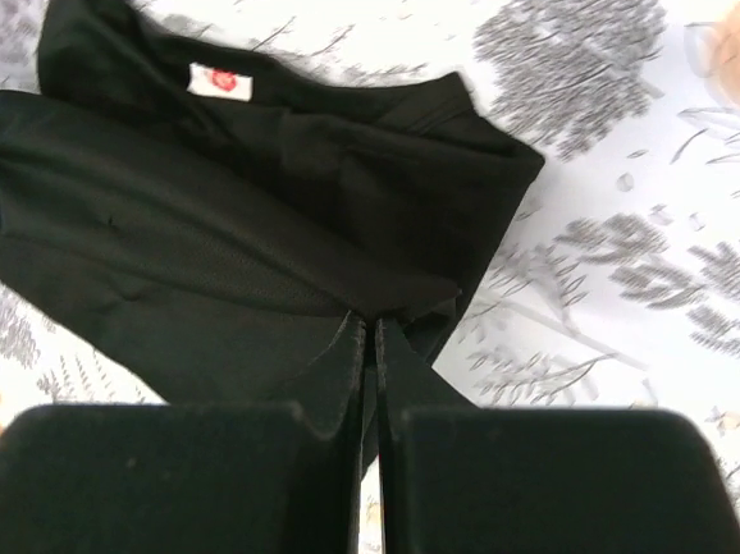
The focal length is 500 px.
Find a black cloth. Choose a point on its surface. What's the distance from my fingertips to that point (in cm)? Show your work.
Where the fingertips would meet: at (372, 317), depth ≈ 14.9 cm
Black cloth: at (201, 234), depth ≈ 17.5 cm
Ahead = object depth - fingertip depth = 17.5 - 14.9 = 2.6 cm
Right of the fingertips ≈ -6.0 cm
Down from the fingertips ≈ -2.5 cm
Total distance = sqrt(ahead^2 + right^2 + down^2) = sqrt(2.6^2 + (-6.0)^2 + (-2.5)^2) = 7.0 cm
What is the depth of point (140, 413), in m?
0.034
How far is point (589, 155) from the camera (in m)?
0.167
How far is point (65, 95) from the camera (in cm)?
23.6
